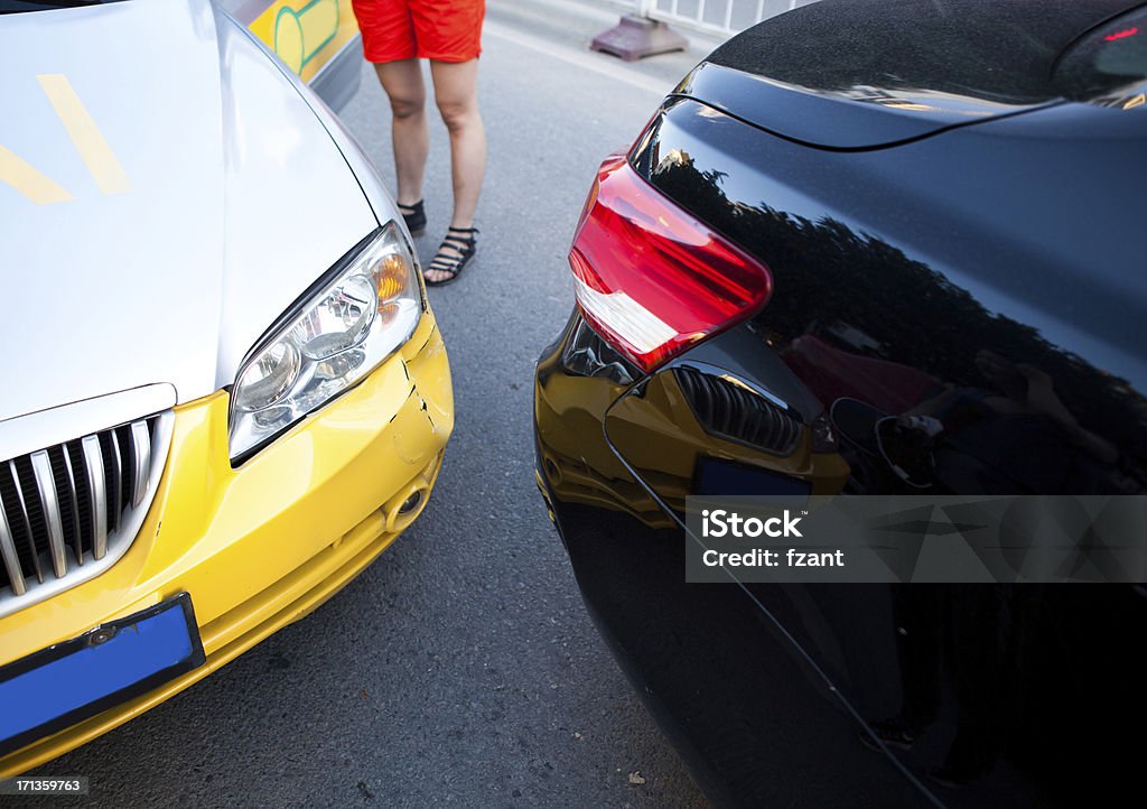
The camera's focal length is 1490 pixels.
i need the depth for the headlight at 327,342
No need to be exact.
2.6 m
